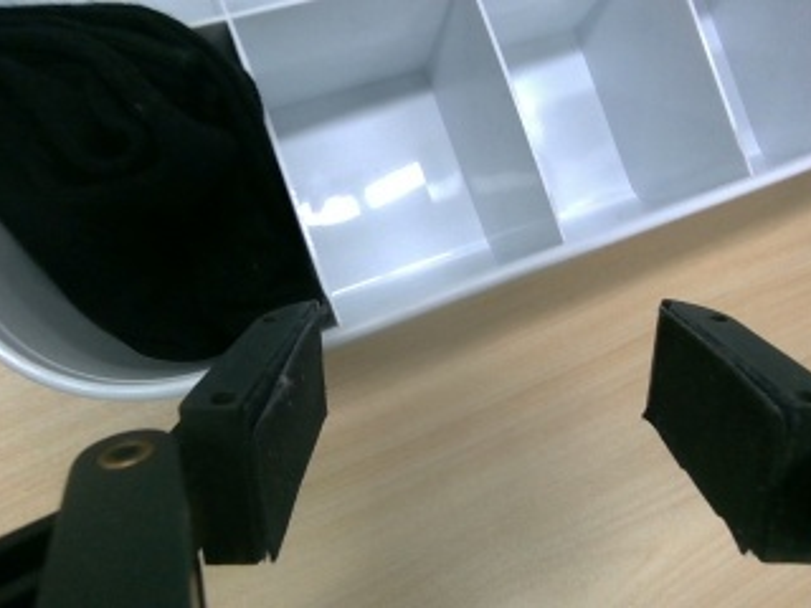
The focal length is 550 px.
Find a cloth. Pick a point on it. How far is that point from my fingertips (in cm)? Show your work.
Where the fingertips would meet: pixel (483, 340), depth ≈ 11.4 cm
Cloth: pixel (89, 112), depth ≈ 10.8 cm
Ahead = object depth - fingertip depth = 10.8 - 11.4 = -0.6 cm
Right of the fingertips ≈ -7.8 cm
Down from the fingertips ≈ -4.6 cm
Distance = sqrt(ahead^2 + right^2 + down^2) = sqrt((-0.6)^2 + (-7.8)^2 + (-4.6)^2) = 9.1 cm
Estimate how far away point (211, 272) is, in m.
0.133
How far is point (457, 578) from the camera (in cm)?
18.9
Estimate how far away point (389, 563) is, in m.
0.185
